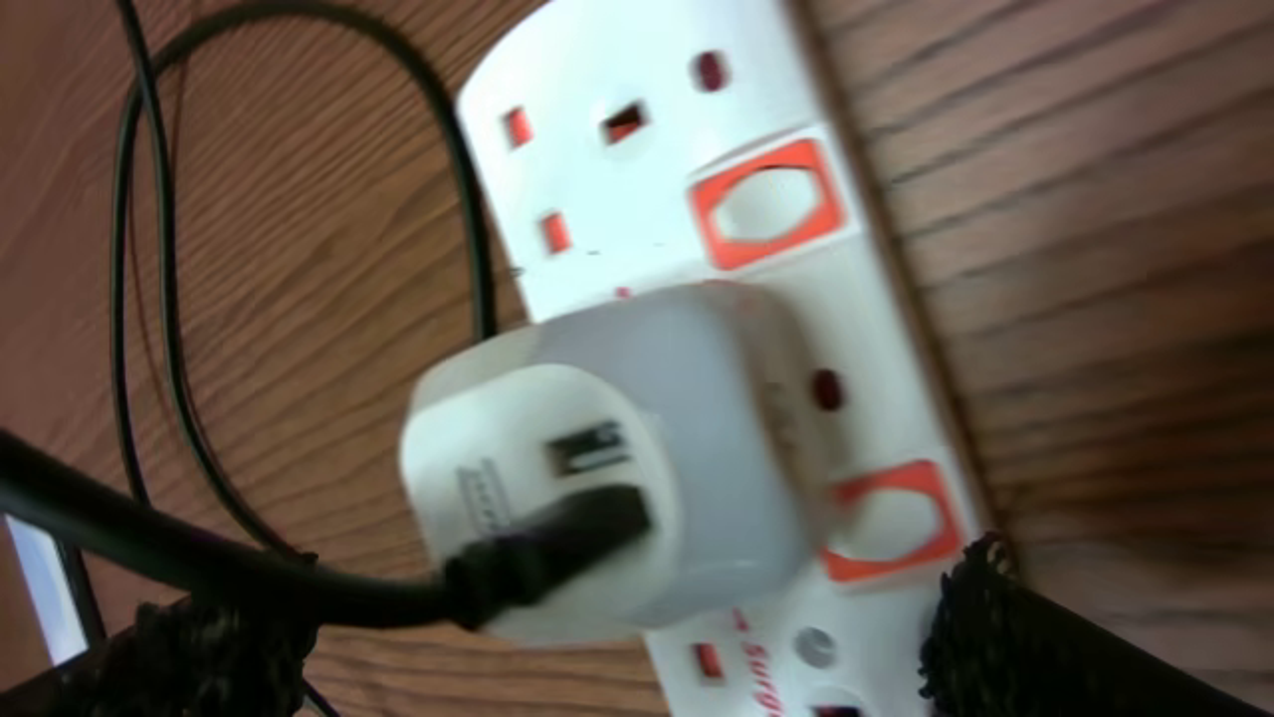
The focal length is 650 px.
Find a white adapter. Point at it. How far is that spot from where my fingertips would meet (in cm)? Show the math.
Where the fingertips would meet: pixel (629, 593), depth: about 9.5 cm
White adapter: pixel (634, 391), depth: about 8.1 cm
Ahead = object depth - fingertip depth = 8.1 - 9.5 = -1.4 cm
Right of the fingertips: about 0.1 cm
Down from the fingertips: about -3.0 cm
Distance = sqrt(ahead^2 + right^2 + down^2) = sqrt((-1.4)^2 + 0.1^2 + (-3.0)^2) = 3.3 cm
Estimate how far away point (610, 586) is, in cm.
8.6
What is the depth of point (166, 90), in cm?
23.6
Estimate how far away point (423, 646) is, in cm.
21.0
